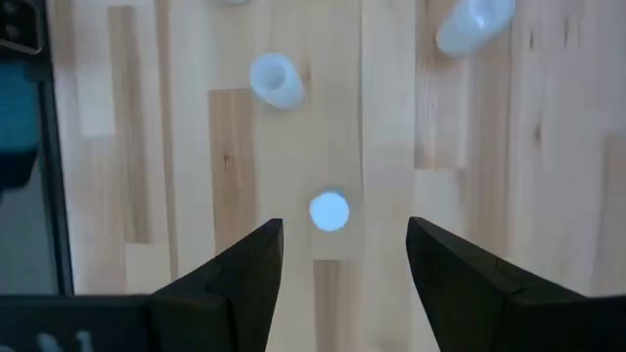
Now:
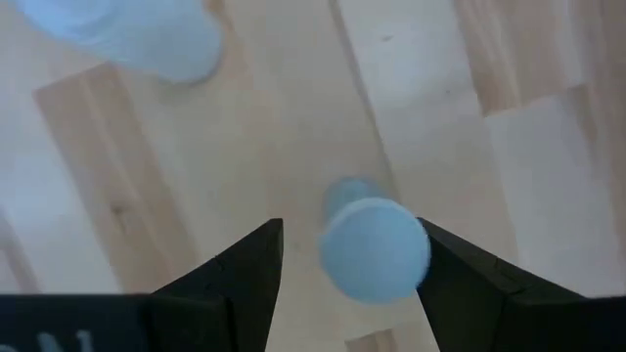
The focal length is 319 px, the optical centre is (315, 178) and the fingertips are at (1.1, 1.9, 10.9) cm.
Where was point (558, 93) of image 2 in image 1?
[452, 169]
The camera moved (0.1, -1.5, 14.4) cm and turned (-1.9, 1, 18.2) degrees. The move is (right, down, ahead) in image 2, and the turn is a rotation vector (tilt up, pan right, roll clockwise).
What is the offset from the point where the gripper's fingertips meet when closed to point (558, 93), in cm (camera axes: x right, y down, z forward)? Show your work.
Same point in image 1: (452, 169)
Lens distortion: small
Without the rotation = (452, 169) rotated by (1.9, -1, -18.2) degrees = (435, 117)
Shift in x = 435 - 558 = -123 px
Pixels from centre = 435 - 315 = 120 px
Depth = (focal length * move right - pixels from centre * move ahead) / shift = (319 * 0.1 - 120 * 14.4) / (-123) = (31.9 - 1728) / (-123) = -1696.1 / (-123) = 13.8 cm
Right of the camera = (x - centre x) * depth / focal length = (558 - 315) * 13.8 / 319 = 10.5 cm
Down from the camera = (y - centre y) * depth / focal length = (93 - 178) * 13.8 / 319 = -3.7 cm
Offset = (right, down, depth) - fingertips = (10.5, -3.7, 13.8) - (1.1, 1.9, 10.9) = (9.4, -5.6, 2.9) cm
If I closed now, would that point be between the fingertips? no
